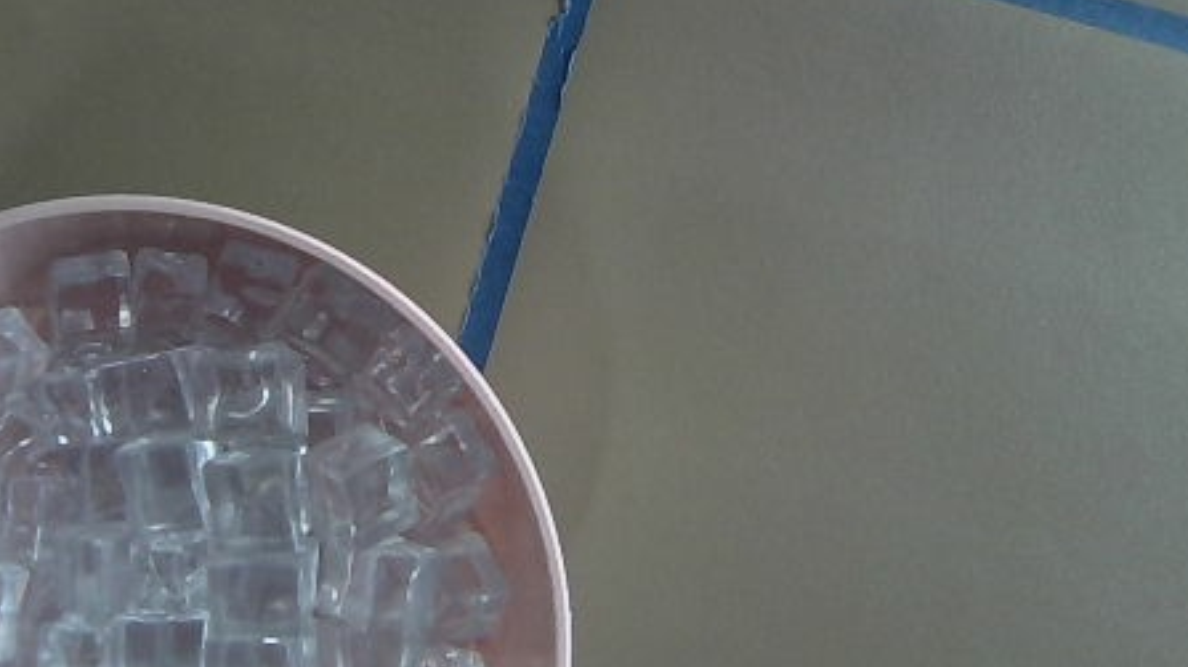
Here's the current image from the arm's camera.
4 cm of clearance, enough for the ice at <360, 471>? yep
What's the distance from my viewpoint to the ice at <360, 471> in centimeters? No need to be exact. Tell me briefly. The ice at <360, 471> sits about 31 cm away.
